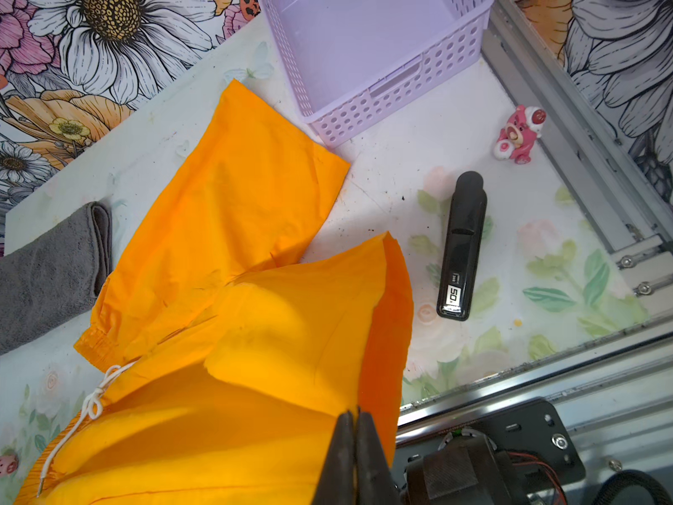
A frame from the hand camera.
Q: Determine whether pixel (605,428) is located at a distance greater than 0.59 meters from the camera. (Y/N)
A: N
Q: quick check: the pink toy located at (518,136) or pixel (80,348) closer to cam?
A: That would be the pink toy located at (518,136).
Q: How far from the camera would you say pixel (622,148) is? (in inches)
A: 12.9 inches or so.
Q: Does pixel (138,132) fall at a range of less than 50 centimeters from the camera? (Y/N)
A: N
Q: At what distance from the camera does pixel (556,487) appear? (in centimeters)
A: Roughly 24.9 centimeters.
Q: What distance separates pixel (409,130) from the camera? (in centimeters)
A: That's 40.3 centimeters.
